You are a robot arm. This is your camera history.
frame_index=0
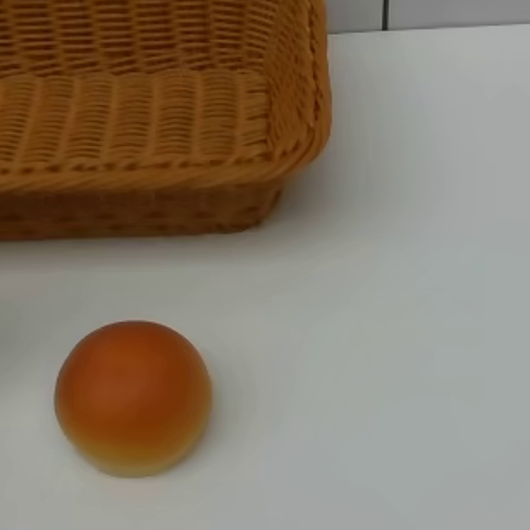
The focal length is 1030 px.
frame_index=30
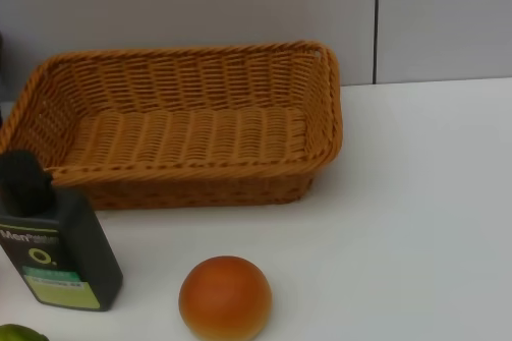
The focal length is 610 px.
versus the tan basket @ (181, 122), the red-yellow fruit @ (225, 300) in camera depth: closer
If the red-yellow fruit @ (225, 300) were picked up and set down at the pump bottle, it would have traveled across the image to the left.
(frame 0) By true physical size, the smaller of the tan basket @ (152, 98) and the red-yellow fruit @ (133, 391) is the red-yellow fruit.
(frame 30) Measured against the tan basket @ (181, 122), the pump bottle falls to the left in the image.
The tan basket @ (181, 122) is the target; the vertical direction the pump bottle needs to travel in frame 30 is up.
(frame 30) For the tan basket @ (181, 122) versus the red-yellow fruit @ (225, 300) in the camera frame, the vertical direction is up.
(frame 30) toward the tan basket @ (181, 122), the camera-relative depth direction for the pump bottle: farther
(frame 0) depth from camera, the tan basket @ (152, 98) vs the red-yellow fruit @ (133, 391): farther
